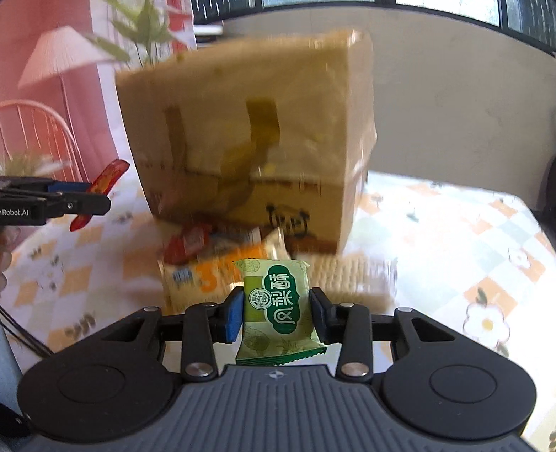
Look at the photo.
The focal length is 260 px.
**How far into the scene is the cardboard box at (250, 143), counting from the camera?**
23.0 centimeters.

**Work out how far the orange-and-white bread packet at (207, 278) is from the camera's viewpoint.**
22.4 centimeters.

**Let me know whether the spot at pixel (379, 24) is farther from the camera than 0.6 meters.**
Yes.

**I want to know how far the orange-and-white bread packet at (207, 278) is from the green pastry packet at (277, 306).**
11.3 centimeters.

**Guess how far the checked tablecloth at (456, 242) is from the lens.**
29.2 centimeters.

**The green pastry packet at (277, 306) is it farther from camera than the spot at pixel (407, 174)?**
No.

